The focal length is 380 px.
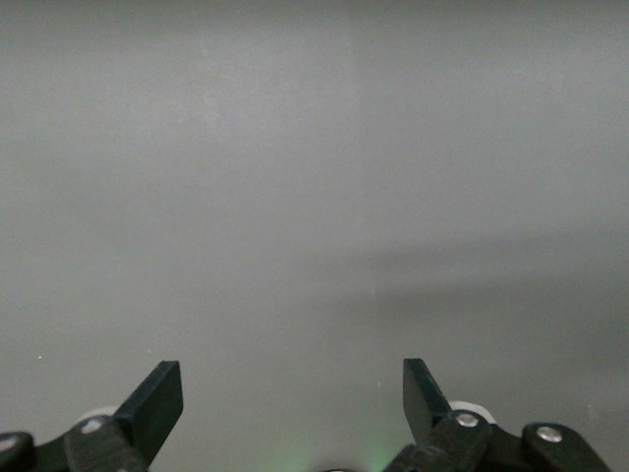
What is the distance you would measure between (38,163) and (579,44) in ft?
2.66

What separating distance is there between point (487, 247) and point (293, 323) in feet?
1.09

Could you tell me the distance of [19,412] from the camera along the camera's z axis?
66.3cm

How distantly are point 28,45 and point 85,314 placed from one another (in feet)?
1.34

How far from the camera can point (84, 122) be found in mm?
561

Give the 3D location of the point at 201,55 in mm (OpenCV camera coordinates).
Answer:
(-165, -264, 540)

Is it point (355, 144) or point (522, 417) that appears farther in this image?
point (522, 417)

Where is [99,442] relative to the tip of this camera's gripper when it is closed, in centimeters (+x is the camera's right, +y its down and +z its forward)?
(-4.6, -1.0, -6.6)

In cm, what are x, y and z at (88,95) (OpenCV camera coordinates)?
(-33.5, -21.2, 55.3)

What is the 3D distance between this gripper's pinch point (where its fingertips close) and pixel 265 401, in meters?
0.54

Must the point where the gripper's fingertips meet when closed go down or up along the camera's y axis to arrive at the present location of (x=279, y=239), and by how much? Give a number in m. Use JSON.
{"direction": "up", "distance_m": 0.064}

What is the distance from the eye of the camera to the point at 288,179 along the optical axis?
57.5 cm

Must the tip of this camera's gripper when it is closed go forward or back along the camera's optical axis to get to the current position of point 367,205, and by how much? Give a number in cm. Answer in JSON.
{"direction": "forward", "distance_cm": 41.8}

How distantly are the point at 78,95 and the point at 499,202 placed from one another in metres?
0.65

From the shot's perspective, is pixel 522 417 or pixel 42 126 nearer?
pixel 42 126

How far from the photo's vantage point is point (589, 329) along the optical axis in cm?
62.1

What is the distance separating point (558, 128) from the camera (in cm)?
55.6

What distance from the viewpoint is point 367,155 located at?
1.860 ft

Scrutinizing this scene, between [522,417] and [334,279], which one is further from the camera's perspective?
[522,417]

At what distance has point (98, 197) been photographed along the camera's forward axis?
1.918ft

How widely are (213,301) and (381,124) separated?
0.38m

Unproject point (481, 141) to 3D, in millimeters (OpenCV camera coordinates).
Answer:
(242, -147, 561)

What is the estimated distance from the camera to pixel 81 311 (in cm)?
62.3

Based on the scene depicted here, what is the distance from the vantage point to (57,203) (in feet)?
1.93
